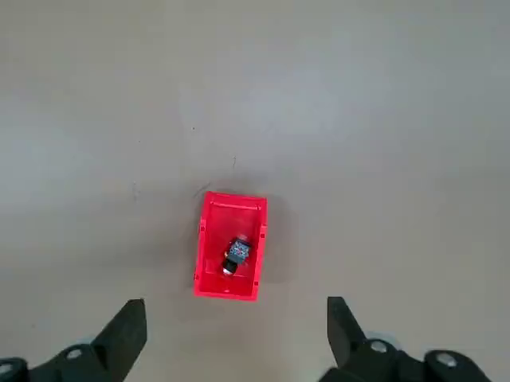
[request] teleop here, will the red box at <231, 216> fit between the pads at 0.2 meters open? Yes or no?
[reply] Yes.
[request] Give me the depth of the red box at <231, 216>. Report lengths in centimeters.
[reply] It's about 58.3 centimeters away.
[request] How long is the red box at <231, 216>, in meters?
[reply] Best guess, 0.179 meters.
